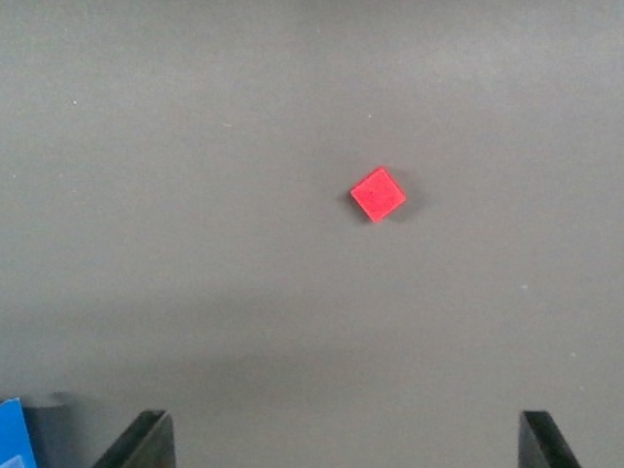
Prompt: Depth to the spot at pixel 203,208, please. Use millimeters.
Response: 573 mm

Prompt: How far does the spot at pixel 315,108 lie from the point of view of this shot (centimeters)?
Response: 54.5 cm

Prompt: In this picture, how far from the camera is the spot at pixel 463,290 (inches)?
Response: 22.2 in

